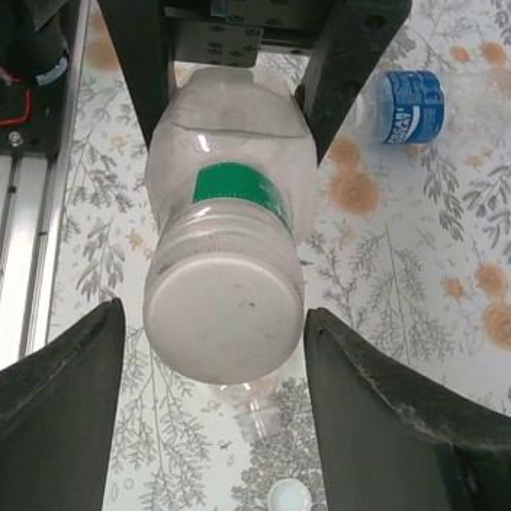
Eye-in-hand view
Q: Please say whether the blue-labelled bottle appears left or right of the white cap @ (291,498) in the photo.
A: Right
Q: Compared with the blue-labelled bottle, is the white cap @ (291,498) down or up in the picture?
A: Down
